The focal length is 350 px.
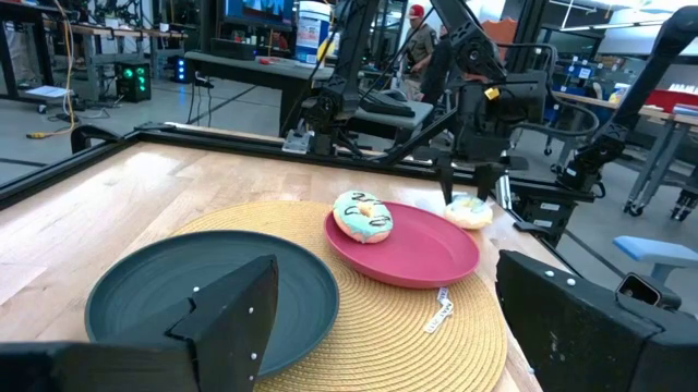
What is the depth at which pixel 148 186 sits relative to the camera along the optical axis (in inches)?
20.72

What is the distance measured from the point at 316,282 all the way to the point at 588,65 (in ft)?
14.777

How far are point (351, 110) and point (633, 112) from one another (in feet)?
1.887

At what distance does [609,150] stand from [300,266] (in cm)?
74.6

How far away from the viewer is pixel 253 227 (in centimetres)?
46.2

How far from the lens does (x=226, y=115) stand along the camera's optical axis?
3.384 metres

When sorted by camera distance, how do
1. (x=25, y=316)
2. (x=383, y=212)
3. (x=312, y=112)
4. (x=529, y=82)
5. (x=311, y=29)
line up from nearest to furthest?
(x=25, y=316)
(x=383, y=212)
(x=529, y=82)
(x=312, y=112)
(x=311, y=29)

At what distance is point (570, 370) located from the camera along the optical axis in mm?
74

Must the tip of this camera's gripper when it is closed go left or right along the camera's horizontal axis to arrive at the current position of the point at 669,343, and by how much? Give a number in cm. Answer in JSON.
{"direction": "right", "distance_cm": 3.9}

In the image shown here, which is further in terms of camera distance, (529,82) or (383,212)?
(529,82)

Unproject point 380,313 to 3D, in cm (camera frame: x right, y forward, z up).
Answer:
(2.8, 34.6, -11.1)

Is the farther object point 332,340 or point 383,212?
point 383,212

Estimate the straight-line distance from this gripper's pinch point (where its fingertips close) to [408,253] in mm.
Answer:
351

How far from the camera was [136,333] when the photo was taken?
0.198 ft

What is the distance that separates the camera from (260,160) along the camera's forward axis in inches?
28.12

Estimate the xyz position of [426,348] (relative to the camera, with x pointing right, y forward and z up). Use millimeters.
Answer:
(66, 311, -132)

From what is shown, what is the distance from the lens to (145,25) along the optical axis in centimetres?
422.5

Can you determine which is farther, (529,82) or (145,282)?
(529,82)

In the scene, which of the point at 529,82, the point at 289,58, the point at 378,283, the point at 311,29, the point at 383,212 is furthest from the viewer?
the point at 289,58

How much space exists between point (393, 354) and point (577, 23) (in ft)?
16.085

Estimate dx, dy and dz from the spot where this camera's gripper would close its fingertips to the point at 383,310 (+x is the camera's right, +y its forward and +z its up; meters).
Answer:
(0.021, 0.241, -0.092)

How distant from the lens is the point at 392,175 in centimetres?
75.9

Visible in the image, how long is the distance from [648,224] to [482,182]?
334.6 centimetres

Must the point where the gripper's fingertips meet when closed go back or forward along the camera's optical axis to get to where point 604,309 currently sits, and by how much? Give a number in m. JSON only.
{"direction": "back", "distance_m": 0.043}

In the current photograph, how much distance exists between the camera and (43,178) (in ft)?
1.548

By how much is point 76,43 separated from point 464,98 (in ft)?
14.554

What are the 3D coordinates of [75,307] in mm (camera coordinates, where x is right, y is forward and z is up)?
(-230, 291, -90)
